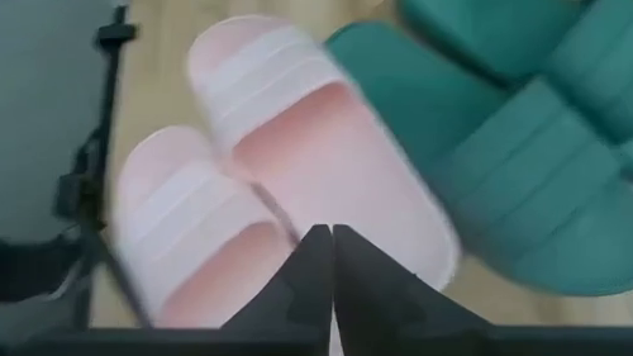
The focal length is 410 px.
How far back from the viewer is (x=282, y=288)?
7.0 cm

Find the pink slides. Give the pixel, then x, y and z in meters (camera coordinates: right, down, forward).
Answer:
[300,165], at (-0.011, -0.009, 0.280)

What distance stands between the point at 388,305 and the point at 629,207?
273 millimetres

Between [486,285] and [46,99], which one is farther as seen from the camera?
[46,99]

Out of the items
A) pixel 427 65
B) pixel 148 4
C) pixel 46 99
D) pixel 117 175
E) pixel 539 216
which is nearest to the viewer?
pixel 539 216

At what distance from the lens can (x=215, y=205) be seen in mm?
250

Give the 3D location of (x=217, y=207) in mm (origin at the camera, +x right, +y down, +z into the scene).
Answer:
(-61, 18, 249)

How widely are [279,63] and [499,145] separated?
6.02 inches

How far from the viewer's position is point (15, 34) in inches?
69.93

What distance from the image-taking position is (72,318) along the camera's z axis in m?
0.429

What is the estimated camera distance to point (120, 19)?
58.5cm

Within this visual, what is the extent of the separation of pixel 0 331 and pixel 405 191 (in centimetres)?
156.7

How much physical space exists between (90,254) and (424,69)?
0.402 meters

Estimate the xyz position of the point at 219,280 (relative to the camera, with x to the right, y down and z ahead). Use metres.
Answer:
(-0.058, 0.061, 0.245)

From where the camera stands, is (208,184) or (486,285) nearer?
(208,184)

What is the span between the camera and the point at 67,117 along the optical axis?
1.581 metres

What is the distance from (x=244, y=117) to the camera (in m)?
0.270

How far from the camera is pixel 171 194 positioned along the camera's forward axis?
265 millimetres
